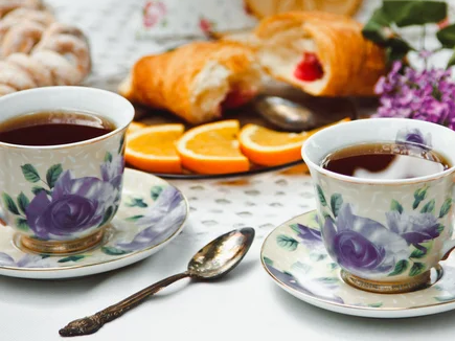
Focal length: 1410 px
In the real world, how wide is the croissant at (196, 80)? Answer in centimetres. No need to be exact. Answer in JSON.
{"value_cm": 6}
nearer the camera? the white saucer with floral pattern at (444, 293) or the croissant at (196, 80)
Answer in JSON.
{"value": "white saucer with floral pattern"}
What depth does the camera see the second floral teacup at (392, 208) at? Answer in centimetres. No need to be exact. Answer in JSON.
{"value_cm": 74}
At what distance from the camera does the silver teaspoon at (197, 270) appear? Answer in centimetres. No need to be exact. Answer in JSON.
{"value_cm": 80}
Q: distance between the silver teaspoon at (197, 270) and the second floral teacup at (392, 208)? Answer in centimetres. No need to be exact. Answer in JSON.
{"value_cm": 13}
